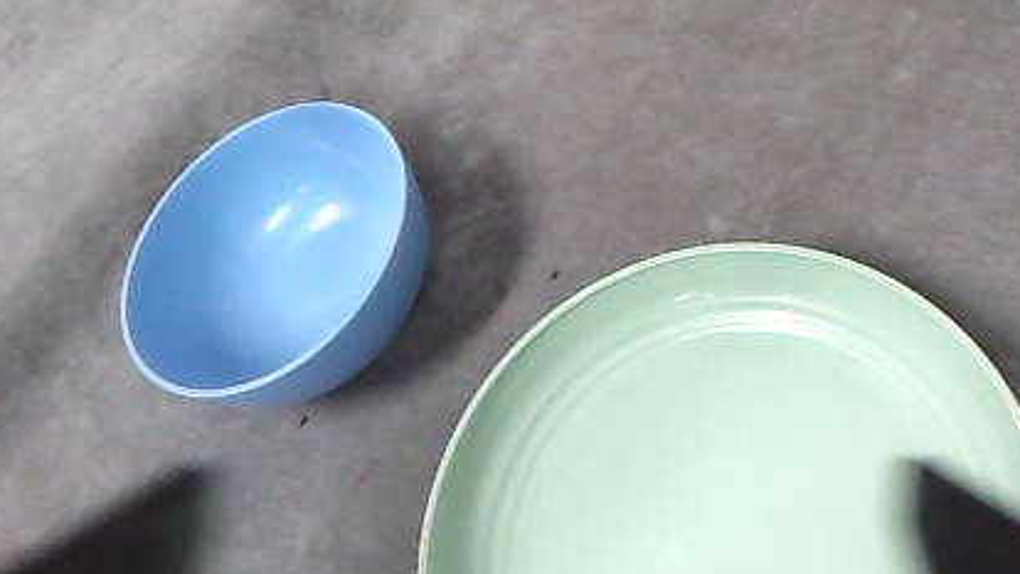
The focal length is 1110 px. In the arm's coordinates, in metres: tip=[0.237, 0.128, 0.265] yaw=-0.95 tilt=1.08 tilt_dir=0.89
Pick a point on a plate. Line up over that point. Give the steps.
Plate: pixel (735, 533)
Going straight down, the gripper lands: below the image
Offset right in the image ≈ -0.046 m
Offset up in the image ≈ 0.087 m
Image right, in the arm's axes = (cos(yaw), sin(yaw)) = (cos(-0.95), sin(-0.95)) = (0.582, -0.813)
Image up, in the arm's axes = (-sin(yaw), cos(yaw)) = (0.813, 0.582)
Move = offset right × image right + offset up × image up = -0.046 × (0.582, -0.813) + 0.087 × (0.813, 0.582) = (0.044, 0.088) m
Target = tip + move = (0.237, 0.128) + (0.044, 0.088) = (0.281, 0.216) m
Length of the move = √(0.044² + 0.088²) = 0.098 m
Lined up before the move (within 0.02 m)? 0.098 ≥ 0.02, so no
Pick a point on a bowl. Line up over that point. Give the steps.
Bowl: pixel (272, 252)
Going straight down, the gripper lands: below the image
Offset right in the image ≈ -0.243 m
Offset up in the image ≈ 0.243 m
Image right, in the arm's axes = (cos(yaw), sin(yaw)) = (cos(-0.95), sin(-0.95)) = (0.582, -0.813)
Image up, in the arm's axes = (-sin(yaw), cos(yaw)) = (0.813, 0.582)
Move = offset right × image right + offset up × image up = -0.243 × (0.582, -0.813) + 0.243 × (0.813, 0.582) = (0.056, 0.339) m
Target = tip + move = (0.237, 0.128) + (0.056, 0.339) = (0.293, 0.467) m
Length of the move = √(0.056² + 0.339²) = 0.344 m
Lined up before the move (within 0.02 m)? 0.344 ≥ 0.02, so no
